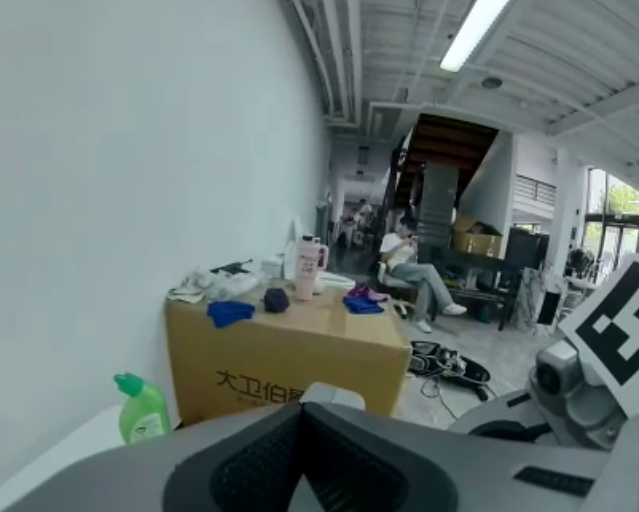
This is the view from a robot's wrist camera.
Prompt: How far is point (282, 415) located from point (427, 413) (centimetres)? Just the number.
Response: 144

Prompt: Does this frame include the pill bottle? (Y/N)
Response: N

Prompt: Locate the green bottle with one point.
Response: (142, 410)

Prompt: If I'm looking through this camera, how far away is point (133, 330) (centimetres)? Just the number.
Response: 56

